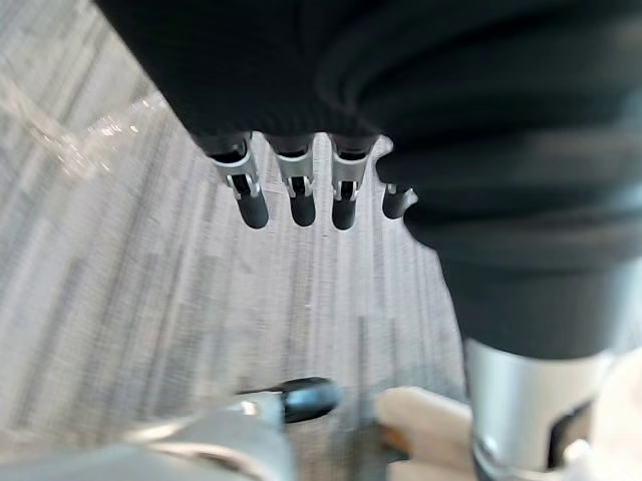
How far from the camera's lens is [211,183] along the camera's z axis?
62.8 cm

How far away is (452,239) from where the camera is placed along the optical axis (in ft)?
0.221

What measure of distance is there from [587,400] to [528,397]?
0.014 meters

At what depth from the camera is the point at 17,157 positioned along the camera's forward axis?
1.835 feet

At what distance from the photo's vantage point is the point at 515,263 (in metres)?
0.062

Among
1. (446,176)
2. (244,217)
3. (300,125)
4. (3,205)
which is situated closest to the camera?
(446,176)

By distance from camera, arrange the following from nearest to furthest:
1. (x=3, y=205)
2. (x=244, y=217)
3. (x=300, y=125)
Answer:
(x=300, y=125)
(x=244, y=217)
(x=3, y=205)

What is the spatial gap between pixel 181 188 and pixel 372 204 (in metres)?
0.409

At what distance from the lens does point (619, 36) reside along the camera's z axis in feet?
0.135

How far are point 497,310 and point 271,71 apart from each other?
76 mm

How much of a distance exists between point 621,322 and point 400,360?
58.6cm

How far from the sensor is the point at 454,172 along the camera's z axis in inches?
2.37

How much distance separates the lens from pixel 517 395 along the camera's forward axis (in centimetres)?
8.3

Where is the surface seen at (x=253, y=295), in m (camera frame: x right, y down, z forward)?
(-0.146, 0.087, 0.580)

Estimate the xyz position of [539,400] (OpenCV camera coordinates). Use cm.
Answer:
(5.6, 4.0, 8.1)

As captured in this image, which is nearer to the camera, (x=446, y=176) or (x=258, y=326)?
(x=446, y=176)

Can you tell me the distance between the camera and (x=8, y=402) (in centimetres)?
44.3

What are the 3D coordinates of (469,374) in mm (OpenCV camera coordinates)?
(43, 38, 94)

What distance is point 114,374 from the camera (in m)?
0.494

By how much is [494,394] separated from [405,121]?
0.079 m

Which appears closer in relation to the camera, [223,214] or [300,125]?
[300,125]

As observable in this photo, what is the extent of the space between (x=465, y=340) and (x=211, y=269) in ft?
1.826

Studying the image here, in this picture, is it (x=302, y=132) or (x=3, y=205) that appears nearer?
(x=302, y=132)
